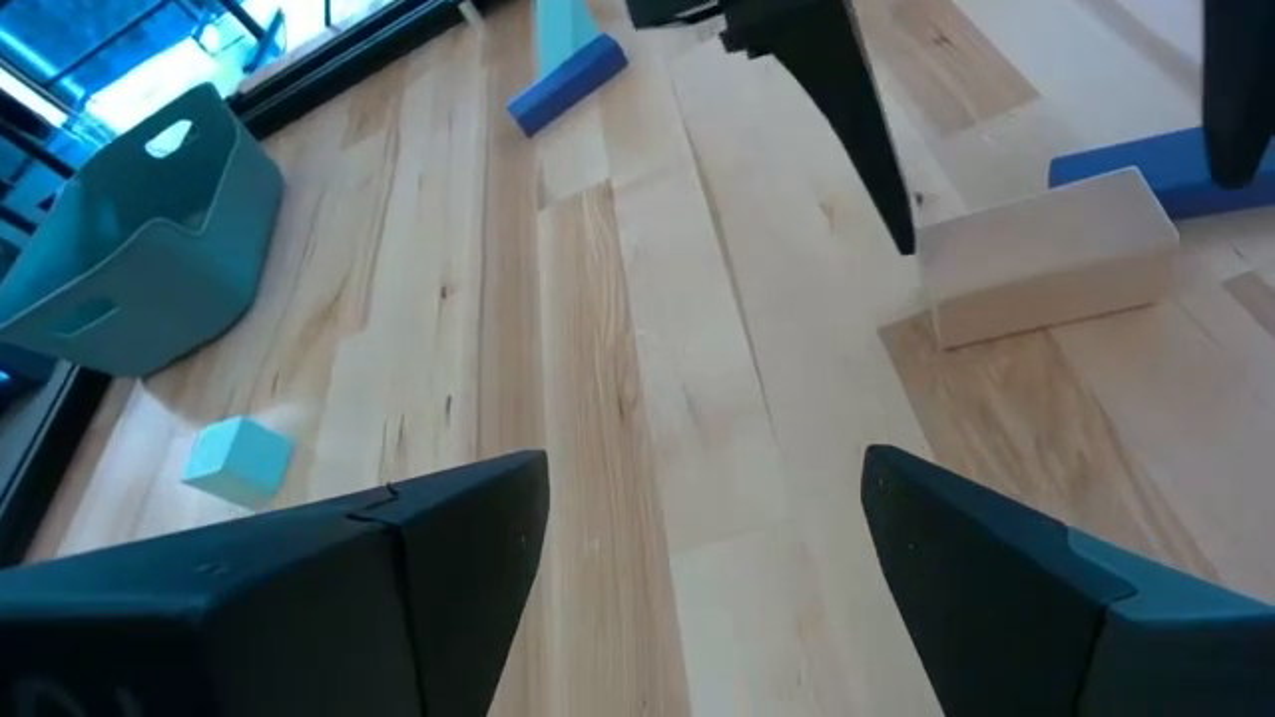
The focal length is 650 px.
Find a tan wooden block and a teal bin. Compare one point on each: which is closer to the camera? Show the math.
Tan wooden block: at (1060, 257), depth ≈ 18.2 cm
Teal bin: at (134, 275), depth ≈ 36.4 cm
Depths: 18.2 < 36.4
Closer: tan wooden block
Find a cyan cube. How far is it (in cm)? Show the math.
Pixel: (236, 469)
Opposite edges: (223, 499), (254, 423)
Size in the image = sqrt((254 - 223)^2 + (499 - 423)^2) = 82 px
Actual size ≈ 3.8 cm
Distance from the camera = focal length * actual size / size in the image = 650 * 3.8 / 82 = 30.1 cm
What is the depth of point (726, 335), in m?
0.249
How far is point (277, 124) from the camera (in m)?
0.582
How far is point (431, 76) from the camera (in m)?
0.501
